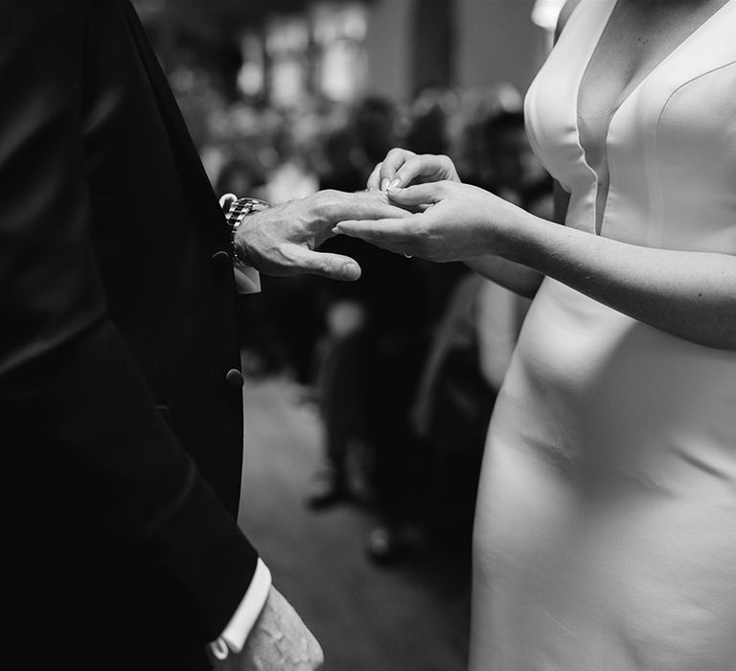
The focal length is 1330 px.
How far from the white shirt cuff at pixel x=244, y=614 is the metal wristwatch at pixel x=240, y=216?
43.0 centimeters
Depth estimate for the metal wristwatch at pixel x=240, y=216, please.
130.5 centimeters
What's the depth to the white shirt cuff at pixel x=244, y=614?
103.6 centimeters
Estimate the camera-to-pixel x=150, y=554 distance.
99.2 centimeters
